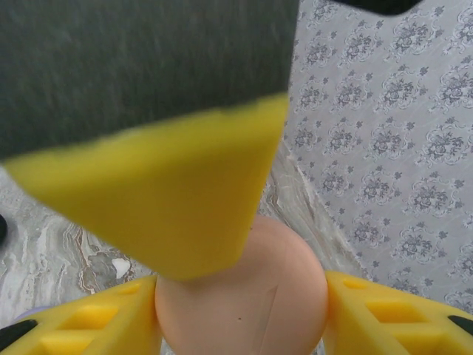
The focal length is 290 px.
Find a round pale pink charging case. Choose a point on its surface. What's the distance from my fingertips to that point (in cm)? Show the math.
Where the fingertips would meet: pixel (240, 287), depth ~ 9.3 cm
Round pale pink charging case: pixel (244, 303), depth ~ 7.1 cm
Ahead = object depth - fingertip depth = 7.1 - 9.3 = -2.2 cm
Right of the fingertips ~ 0.1 cm
Down from the fingertips ~ -0.4 cm
Total distance = sqrt(ahead**2 + right**2 + down**2) = sqrt((-2.2)**2 + 0.1**2 + (-0.4)**2) = 2.2 cm
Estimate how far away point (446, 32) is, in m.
0.439
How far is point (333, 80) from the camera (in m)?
0.574
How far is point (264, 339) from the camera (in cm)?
7.1
